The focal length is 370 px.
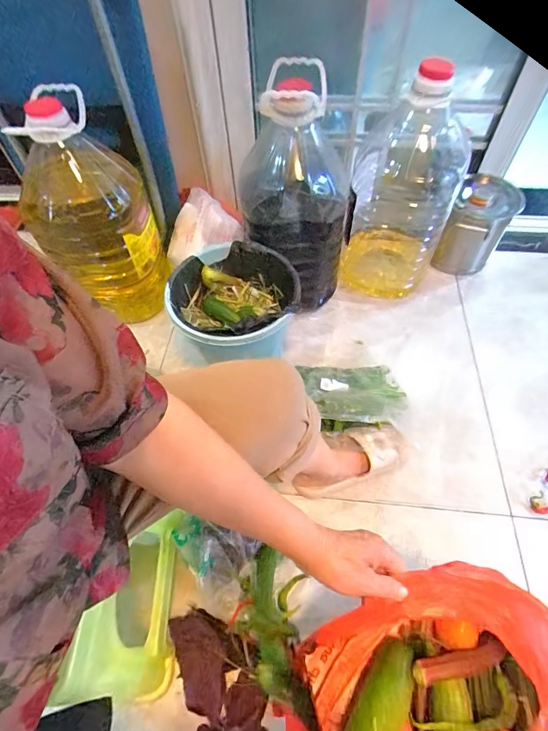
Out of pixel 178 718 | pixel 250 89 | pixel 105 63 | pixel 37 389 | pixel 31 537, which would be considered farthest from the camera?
pixel 250 89

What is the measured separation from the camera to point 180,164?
3.767ft

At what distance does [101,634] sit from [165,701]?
0.24 m

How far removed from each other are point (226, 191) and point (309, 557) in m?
1.08

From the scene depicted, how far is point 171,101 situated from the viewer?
1.06 meters

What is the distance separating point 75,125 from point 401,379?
2.938ft

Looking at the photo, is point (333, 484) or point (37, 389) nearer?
point (37, 389)

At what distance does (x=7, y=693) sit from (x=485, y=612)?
0.41 metres

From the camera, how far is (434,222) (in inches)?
33.43

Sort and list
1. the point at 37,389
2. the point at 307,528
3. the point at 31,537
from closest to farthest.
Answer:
the point at 37,389, the point at 31,537, the point at 307,528

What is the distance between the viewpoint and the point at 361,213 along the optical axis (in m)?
1.03

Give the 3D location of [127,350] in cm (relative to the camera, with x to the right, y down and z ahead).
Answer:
(-11.7, -1.2, 29.2)

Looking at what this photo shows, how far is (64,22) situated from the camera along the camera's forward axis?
793mm

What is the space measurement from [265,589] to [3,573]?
47.1 centimetres

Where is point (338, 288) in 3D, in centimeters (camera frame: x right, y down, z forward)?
(18.4, -21.7, 104.4)

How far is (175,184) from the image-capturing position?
105.1 cm

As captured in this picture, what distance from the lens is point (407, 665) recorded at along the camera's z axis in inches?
15.91

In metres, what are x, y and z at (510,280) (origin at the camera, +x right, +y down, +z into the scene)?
(0.672, -0.241, 1.045)

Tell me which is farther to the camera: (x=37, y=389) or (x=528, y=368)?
(x=528, y=368)

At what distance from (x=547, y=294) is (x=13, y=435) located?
1.22 metres

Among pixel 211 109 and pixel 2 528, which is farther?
pixel 211 109

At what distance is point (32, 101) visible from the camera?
2.439 ft

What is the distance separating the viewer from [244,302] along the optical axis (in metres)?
0.82
